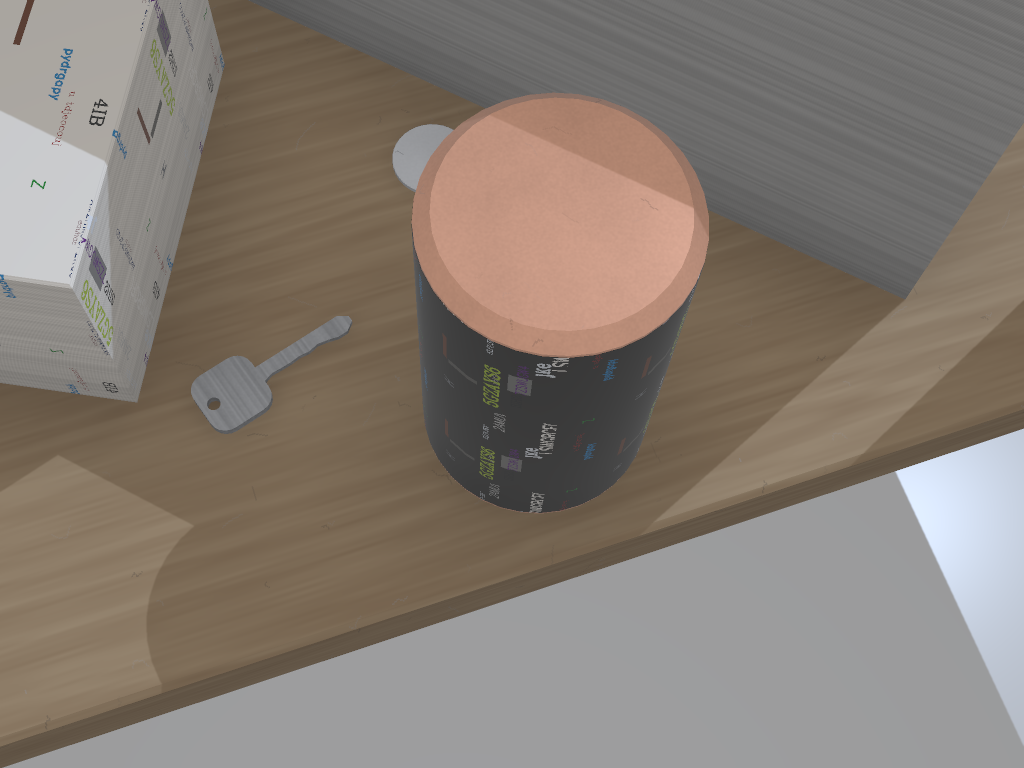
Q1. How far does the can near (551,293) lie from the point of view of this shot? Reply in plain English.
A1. The scene depth at the can near (551,293) is 30 centimetres.

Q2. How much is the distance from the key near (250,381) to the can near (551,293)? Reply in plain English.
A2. The distance of the key near (250,381) from the can near (551,293) is about 15 centimetres.

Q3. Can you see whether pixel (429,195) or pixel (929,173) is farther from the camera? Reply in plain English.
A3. For pixel (429,195) versus pixel (929,173), the deeper object is pixel (929,173).

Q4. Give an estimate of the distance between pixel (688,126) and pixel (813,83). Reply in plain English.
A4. Pixel (813,83) lies at a distance from pixel (688,126) of about 5 centimetres.

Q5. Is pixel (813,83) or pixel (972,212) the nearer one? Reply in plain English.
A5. The nearer to the camera, of pixel (813,83) and pixel (972,212), is pixel (813,83).

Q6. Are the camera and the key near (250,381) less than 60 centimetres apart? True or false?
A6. True

